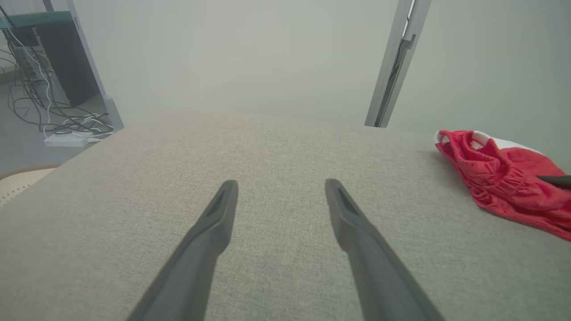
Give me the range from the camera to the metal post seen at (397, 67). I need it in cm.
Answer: 57 centimetres from the camera.
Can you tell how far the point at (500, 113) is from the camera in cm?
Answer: It's 58 centimetres away.
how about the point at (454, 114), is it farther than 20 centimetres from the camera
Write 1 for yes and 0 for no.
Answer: 1
